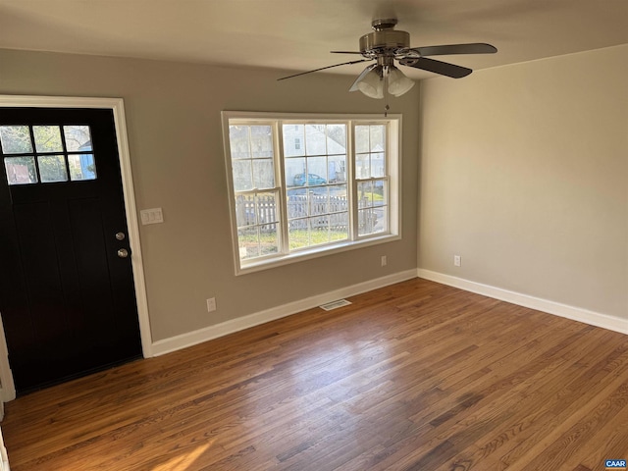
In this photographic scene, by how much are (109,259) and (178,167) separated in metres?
0.88

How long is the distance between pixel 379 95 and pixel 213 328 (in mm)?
2471

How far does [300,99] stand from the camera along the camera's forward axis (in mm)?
3957

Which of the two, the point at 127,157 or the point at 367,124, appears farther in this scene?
the point at 367,124

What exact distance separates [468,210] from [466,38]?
6.91 feet

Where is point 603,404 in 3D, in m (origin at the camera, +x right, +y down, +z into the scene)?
(1.79, 1.04, 2.58)

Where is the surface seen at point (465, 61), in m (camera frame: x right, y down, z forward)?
(1.31, -1.50, 3.61)

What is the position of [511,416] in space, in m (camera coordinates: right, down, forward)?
(1.19, 1.09, 2.51)

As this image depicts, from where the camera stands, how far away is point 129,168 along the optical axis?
10.3 ft

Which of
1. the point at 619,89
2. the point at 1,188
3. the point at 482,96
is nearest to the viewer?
the point at 1,188

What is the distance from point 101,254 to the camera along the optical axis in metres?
3.15

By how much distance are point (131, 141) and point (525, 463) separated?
324 centimetres

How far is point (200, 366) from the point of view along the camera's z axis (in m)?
3.27

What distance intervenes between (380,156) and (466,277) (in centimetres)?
166

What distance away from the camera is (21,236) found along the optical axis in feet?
9.34

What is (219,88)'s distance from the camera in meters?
3.48

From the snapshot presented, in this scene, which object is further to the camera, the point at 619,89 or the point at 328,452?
the point at 619,89

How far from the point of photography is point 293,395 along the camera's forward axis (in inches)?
111

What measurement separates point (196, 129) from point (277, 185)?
94cm

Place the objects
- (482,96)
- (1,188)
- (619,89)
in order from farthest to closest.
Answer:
(482,96)
(619,89)
(1,188)

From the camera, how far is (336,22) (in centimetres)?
233

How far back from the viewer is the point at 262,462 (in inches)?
88.0

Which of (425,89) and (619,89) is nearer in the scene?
(619,89)
